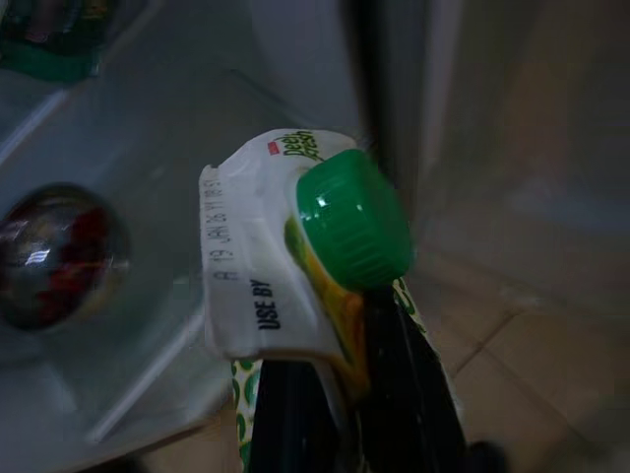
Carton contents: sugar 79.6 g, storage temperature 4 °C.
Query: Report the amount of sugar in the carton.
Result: The carton contains 79.6 g of sugar.
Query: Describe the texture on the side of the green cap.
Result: The side of the cap has fine raised ridges.
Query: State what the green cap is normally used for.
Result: Closing and resealing the carton
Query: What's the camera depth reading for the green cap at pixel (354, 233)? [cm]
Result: 6.4
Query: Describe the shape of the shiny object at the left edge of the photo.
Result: It looks rounded.
